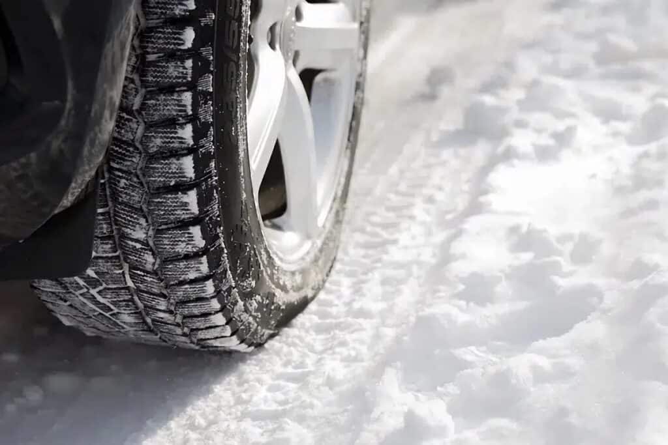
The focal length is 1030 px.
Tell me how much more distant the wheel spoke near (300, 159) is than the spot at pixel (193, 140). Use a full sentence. In this image, the wheel spoke near (300, 159) is behind the spot at pixel (193, 140) by roughly 22.5 cm.
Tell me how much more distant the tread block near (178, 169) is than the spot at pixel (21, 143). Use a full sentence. In this image, the tread block near (178, 169) is behind the spot at pixel (21, 143) by roughly 9.3 cm.
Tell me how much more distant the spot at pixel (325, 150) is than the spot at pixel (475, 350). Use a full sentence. In this image, the spot at pixel (325, 150) is behind the spot at pixel (475, 350) by roughly 23.1 cm.
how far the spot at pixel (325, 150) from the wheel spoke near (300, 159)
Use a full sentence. A straight line from the spot at pixel (325, 150) to the wheel spoke near (300, 159) would be 11.4 cm long.
